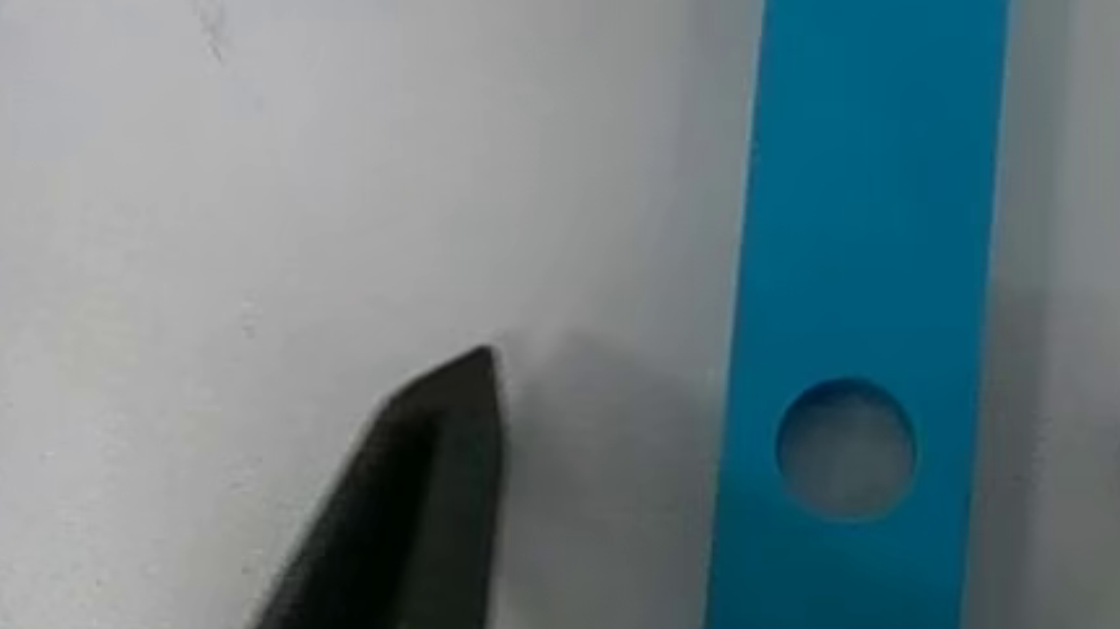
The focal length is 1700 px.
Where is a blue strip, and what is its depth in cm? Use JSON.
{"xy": [840, 526], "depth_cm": 11.3}
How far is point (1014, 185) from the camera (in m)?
0.12
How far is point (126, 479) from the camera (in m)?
0.12
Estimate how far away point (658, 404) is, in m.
0.12
